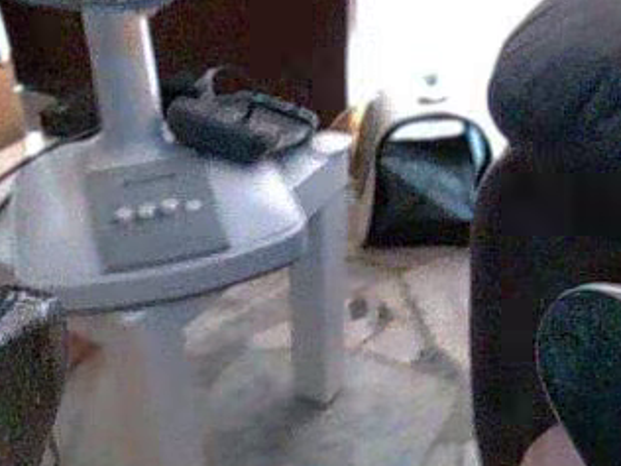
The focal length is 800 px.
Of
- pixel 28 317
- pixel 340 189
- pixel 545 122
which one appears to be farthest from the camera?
pixel 340 189

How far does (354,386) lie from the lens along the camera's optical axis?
3.345 feet

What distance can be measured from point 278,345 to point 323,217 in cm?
29.5

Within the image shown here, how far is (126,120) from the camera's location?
0.712m

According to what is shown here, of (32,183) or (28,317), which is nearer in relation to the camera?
(28,317)

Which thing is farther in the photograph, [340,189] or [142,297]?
[340,189]

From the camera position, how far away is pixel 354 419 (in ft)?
3.189

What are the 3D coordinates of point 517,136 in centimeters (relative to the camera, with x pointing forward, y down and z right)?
(48.4, -5.7, 12.3)

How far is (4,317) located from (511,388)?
560mm

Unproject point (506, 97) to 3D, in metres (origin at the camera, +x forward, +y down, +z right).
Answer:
(0.479, -0.080, 0.115)

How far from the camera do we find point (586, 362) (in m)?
0.095

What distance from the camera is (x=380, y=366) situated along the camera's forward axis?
104.9 cm

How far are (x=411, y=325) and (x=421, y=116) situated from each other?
30.1 centimetres

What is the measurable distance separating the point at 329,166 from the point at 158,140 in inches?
7.72

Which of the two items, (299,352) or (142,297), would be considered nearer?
(142,297)

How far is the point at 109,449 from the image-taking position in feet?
3.100

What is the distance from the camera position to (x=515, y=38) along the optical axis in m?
0.500

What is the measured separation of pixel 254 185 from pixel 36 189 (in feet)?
0.660

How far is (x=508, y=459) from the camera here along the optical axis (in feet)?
2.092

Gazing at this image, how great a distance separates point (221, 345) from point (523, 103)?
716 mm

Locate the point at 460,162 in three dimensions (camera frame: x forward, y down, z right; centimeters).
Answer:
(133.1, -11.5, 24.5)

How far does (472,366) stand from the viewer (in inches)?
25.06

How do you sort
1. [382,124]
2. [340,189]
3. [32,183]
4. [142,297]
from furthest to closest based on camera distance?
[382,124] > [340,189] > [32,183] > [142,297]
